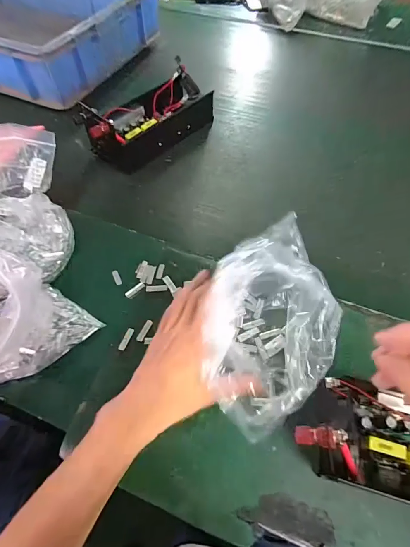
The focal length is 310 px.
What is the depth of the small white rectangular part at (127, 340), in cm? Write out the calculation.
Edges: (132, 328), (120, 351)
Real size ≈ 3.5 cm
Apparent size = √((132 - 120)² + (351 - 328)²) = 26 px
Distance from the camera = focal length × real size / apparent size = 310 × 3.5 / 26 = 41.7 cm
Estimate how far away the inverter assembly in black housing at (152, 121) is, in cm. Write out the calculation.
Edges: (98, 158), (212, 90)
Real size ≈ 25.8 cm
Apparent size = √((212 - 98)² + (158 - 90)²) = 133 px
Distance from the camera = focal length × real size / apparent size = 310 × 25.8 / 133 = 60.1 cm
